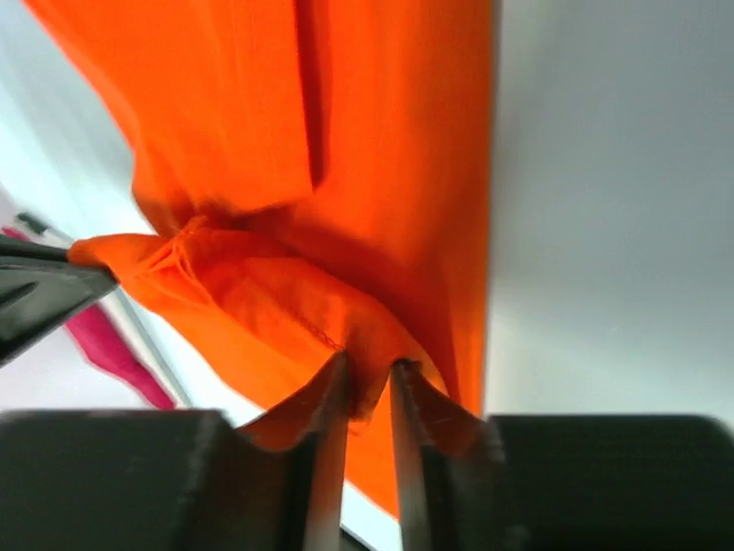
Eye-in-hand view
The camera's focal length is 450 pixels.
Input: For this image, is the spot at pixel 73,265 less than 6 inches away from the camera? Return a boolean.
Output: False
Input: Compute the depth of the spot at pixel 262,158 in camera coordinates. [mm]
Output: 203
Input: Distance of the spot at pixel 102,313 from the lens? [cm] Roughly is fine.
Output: 52
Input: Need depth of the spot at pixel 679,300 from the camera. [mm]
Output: 138
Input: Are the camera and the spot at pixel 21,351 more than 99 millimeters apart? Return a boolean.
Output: True
